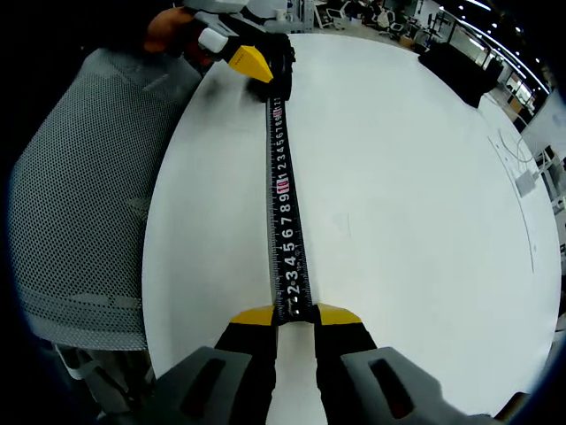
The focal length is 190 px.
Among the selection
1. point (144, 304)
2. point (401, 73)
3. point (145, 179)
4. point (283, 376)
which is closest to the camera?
point (283, 376)

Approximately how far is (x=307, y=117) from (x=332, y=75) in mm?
128

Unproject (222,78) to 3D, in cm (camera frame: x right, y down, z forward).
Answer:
(-12.0, -24.6, 24.9)

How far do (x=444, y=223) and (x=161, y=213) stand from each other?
0.280 metres

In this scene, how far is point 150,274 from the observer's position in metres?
0.135

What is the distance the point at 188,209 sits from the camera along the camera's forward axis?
6.14 inches

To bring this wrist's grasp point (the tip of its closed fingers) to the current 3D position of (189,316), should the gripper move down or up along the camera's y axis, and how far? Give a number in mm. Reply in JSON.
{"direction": "down", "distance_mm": 19}

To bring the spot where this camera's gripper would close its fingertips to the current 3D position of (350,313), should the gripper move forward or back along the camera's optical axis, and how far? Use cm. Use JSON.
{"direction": "back", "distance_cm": 4.0}

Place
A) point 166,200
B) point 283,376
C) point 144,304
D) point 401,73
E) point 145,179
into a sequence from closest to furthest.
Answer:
point 283,376
point 144,304
point 166,200
point 145,179
point 401,73

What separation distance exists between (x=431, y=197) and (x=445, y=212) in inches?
0.88

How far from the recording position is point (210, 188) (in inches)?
6.39

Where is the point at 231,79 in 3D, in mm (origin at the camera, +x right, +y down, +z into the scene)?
(-100, -234, 243)

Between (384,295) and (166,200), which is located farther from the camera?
(166,200)

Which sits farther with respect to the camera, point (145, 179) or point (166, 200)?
point (145, 179)

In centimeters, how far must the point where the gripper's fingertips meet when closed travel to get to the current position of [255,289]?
3.1

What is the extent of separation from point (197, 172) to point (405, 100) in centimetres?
30.6

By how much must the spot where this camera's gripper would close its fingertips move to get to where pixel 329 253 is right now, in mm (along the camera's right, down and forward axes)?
(25, -35, 10)

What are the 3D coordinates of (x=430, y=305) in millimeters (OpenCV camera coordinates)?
(119, 75, 113)

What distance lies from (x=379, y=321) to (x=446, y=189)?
15.4 centimetres

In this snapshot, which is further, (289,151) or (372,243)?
(289,151)

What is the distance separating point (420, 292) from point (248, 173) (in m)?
0.184

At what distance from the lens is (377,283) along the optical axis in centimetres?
12.5

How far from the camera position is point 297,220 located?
138mm

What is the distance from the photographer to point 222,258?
0.455 ft

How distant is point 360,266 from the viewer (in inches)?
5.15

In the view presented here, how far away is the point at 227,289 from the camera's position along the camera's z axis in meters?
0.130

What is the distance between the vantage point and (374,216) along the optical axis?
0.474 feet
